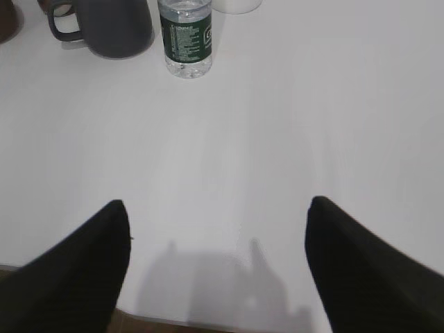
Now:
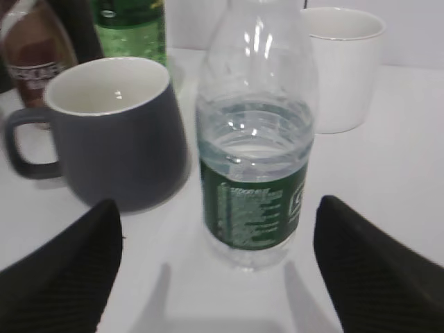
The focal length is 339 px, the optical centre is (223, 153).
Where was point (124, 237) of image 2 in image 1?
[124, 69]
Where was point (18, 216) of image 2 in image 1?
[60, 63]
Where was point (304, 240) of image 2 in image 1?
[217, 65]
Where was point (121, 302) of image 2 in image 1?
[129, 92]
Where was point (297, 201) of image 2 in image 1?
[207, 36]
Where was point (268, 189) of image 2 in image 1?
[192, 27]
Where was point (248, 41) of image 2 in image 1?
out of view
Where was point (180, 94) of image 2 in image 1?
out of view
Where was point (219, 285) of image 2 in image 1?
[175, 84]
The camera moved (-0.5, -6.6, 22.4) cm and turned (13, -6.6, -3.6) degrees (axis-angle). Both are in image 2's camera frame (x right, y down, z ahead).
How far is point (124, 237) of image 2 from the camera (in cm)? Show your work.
Match in image 1: (124, 69)
Lens distortion: small
With the camera's turn undone = (124, 69) rotated by (-13, 6.6, 3.6) degrees = (170, 144)
Shift in y = 144 − 237 = -93 px
Pixels from centre = 144 − 153 = -9 px
Depth = (focal length × move down − pixels from centre × move ahead) / shift = (339 × (-6.6) − (-9) × 22.4) / (-93) = (-2237.4 − (-201.6)) / (-93) = -2035.8 / (-93) = 21.9 cm
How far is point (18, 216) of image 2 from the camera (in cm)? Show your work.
Match in image 1: (60, 63)
Lens distortion: small
With the camera's turn undone = (60, 63) rotated by (-13, 6.6, 3.6) degrees = (114, 136)
Shift in x = 114 − 18 = 96 px
Pixels from centre = 114 − 223 = -109 px
Depth = (focal length × move right − pixels from centre × move ahead) / shift = (339 × (-0.5) − (-109) × 22.4) / 96 = (-169.5 − (-2441.6)) / 96 = 2272.1 / 96 = 23.7 cm
